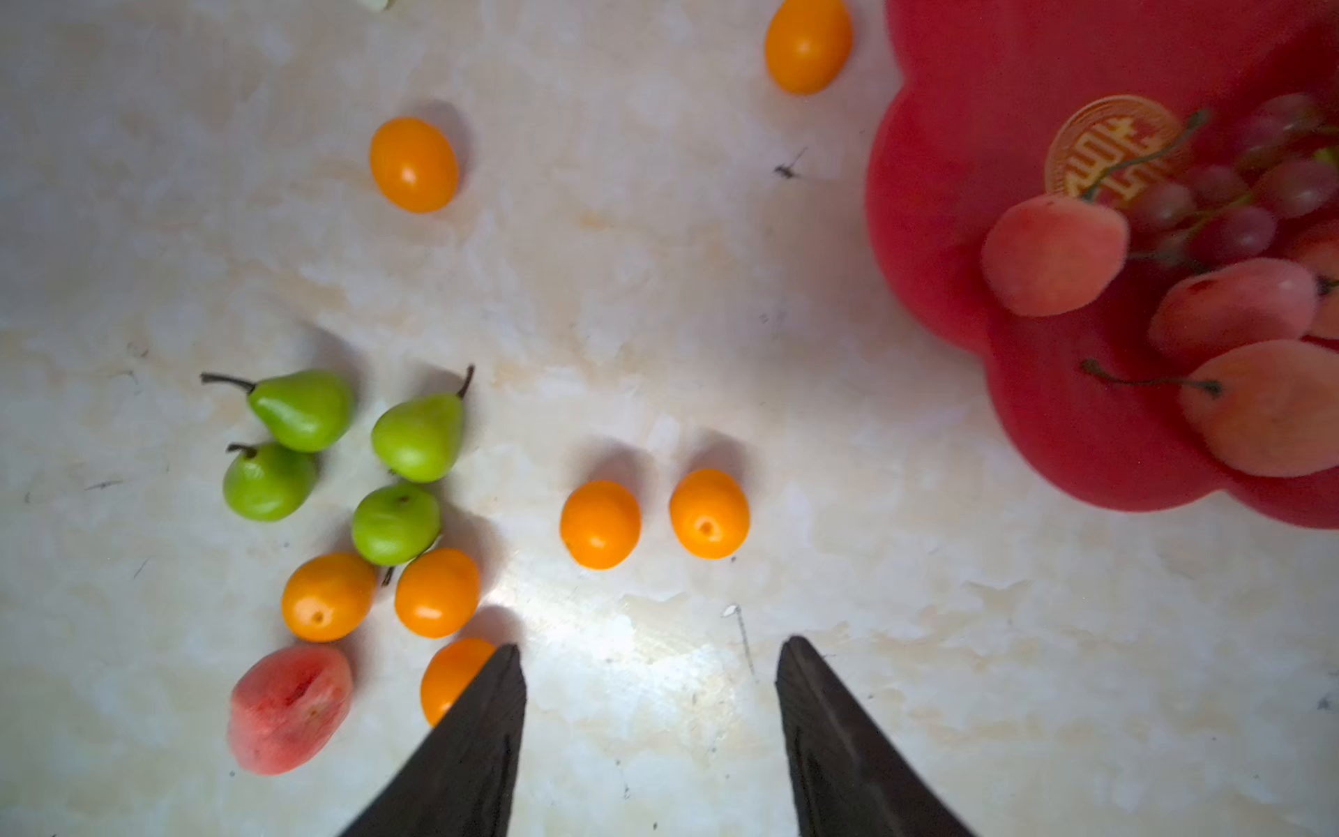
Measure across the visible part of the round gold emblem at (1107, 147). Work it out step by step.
True size ≈ 5.4 cm
Opposite edges: (1055, 136), (1184, 164)
Size in pixels = √((1184 − 1055)² + (164 − 136)²) = 132 px
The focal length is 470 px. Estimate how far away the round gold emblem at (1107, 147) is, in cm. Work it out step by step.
Distance from the camera = focal length × true size ÷ size in pixels = 470 × 5.4 ÷ 132 = 19.2 cm
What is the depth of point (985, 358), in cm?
15.5
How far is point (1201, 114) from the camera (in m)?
0.192
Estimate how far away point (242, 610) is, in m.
0.213
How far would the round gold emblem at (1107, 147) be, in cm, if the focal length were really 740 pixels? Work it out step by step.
Distance from the camera = focal length × true size ÷ size in pixels = 740 × 5.4 ÷ 132 = 30.3 cm
